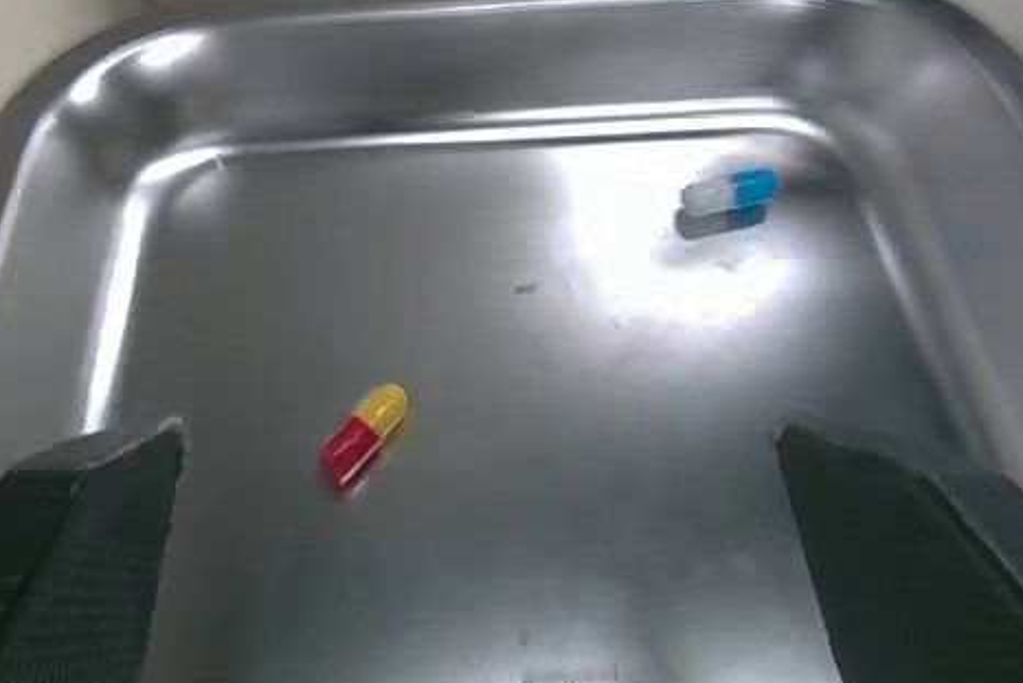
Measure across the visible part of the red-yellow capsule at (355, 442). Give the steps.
Actual size ≈ 2.0 cm
Endpoints: (328, 474), (402, 389)
Size in the image = √((402 - 328)² + (474 - 389)²) = 113 px
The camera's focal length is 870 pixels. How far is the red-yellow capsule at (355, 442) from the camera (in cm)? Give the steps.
Distance from the camera = focal length × actual size / size in the image = 870 × 2.0 / 113 = 15.4 cm
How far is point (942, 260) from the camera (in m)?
0.163
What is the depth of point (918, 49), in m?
0.179
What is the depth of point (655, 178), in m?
0.189
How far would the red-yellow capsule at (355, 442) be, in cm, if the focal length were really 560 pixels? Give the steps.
Distance from the camera = focal length × actual size / size in the image = 560 × 2.0 / 113 = 9.9 cm
